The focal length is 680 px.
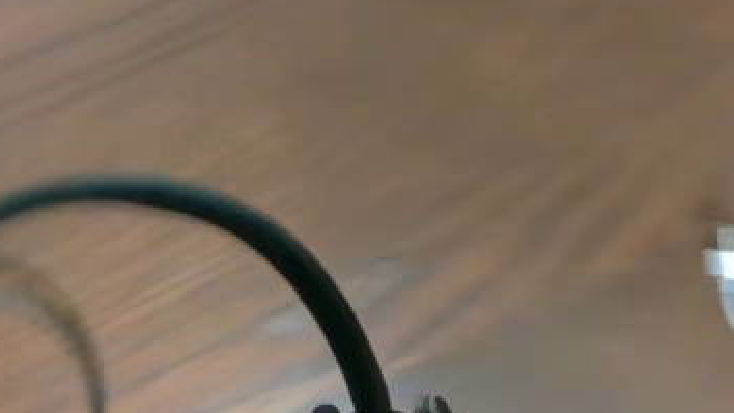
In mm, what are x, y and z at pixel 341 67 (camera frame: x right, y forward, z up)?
(-13, 341, 69)

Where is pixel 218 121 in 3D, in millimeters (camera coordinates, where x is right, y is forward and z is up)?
(-75, 343, 43)

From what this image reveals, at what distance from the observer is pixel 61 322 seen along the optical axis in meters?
0.341

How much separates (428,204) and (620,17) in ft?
0.432

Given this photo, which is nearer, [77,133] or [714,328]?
[714,328]

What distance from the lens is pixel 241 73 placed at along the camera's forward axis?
13.52 inches

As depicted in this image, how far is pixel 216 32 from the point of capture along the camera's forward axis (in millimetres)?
346

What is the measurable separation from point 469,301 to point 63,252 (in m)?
0.208

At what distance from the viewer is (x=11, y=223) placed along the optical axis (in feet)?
1.134

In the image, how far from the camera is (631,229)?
1.070 ft

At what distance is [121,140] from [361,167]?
124 millimetres

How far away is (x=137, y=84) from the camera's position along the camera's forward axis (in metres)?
0.346

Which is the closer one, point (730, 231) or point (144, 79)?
point (730, 231)

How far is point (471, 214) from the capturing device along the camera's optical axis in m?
0.332

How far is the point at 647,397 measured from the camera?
12.62 inches

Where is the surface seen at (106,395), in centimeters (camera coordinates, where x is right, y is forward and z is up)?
(-13.2, 33.7, -9.6)

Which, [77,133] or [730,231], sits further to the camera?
[77,133]

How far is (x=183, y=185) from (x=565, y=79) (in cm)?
19.7

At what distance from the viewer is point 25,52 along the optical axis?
0.351 meters

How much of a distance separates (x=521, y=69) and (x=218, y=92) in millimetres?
152

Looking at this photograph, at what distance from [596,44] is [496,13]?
51 millimetres
